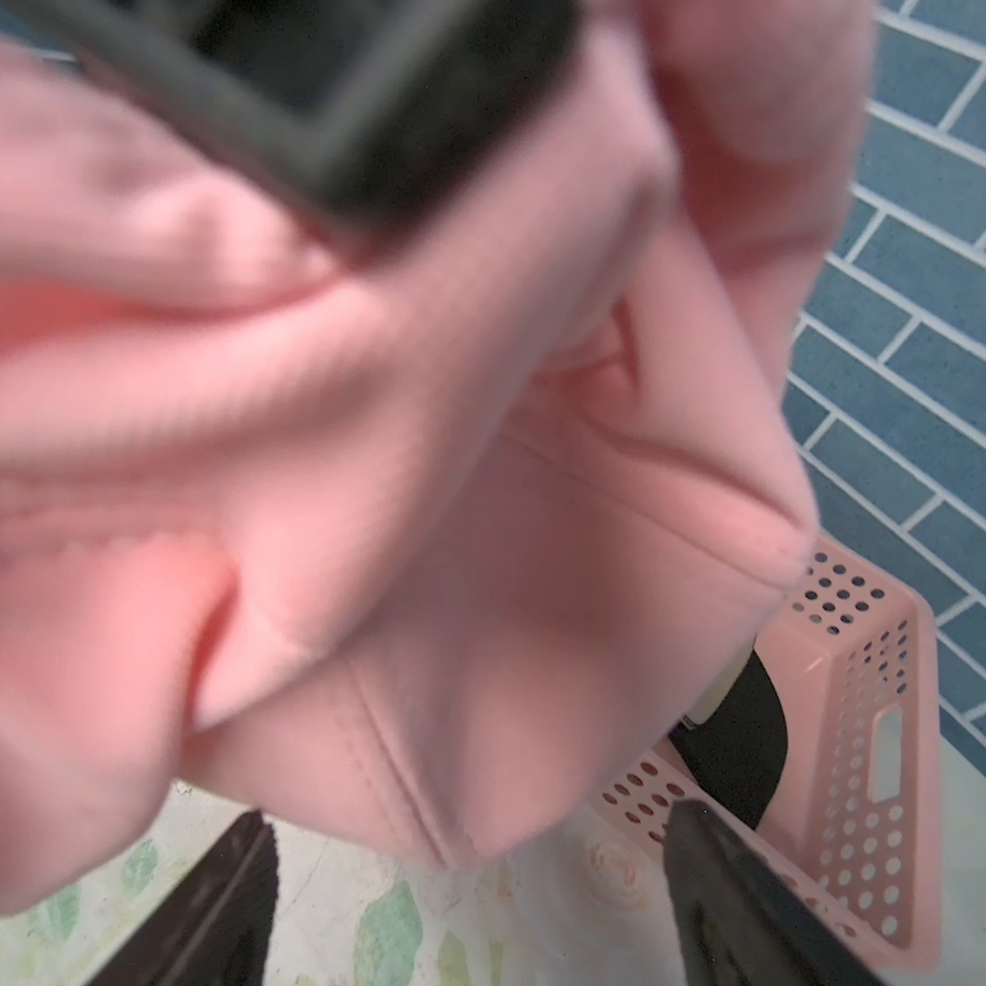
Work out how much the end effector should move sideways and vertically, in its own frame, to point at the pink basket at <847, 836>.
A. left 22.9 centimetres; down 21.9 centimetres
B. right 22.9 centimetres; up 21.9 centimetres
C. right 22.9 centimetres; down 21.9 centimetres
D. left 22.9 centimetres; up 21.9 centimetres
C.
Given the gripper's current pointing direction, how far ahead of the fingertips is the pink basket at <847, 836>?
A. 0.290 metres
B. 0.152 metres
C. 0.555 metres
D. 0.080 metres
B.
